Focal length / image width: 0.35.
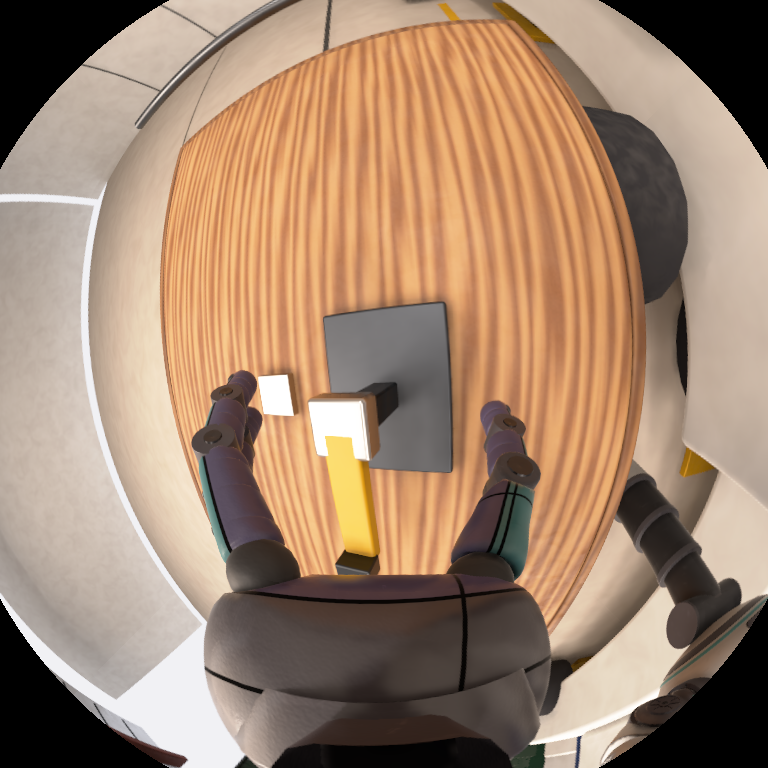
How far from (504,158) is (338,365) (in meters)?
0.337

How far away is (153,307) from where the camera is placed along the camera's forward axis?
6.078 ft

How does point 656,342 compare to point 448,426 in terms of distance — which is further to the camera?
point 656,342

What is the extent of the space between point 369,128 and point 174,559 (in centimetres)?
696.8

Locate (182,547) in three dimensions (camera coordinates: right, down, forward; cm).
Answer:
(-341.2, 276.8, 295.7)

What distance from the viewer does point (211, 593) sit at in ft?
10.457

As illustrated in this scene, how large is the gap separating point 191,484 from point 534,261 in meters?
3.134

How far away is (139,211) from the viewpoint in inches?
72.89

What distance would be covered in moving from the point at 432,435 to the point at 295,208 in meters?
0.364

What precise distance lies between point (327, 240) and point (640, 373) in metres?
0.431

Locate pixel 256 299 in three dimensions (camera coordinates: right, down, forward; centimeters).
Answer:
(-19.5, -12.9, 36.0)

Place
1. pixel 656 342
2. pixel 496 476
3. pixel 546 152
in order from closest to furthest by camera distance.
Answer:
pixel 496 476
pixel 546 152
pixel 656 342

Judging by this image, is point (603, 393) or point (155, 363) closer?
point (603, 393)

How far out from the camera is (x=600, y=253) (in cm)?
20.6

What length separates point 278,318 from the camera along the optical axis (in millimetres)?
352

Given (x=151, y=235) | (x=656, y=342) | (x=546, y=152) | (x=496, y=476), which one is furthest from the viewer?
(x=151, y=235)

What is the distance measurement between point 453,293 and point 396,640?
29.5cm

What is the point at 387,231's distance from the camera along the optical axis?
0.281 m

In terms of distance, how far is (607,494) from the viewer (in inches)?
9.78

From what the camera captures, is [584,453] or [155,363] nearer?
[584,453]

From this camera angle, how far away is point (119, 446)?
127.71 inches

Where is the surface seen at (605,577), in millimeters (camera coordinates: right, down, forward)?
(1506, 1315, 995)

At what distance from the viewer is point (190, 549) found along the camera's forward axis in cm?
279.3
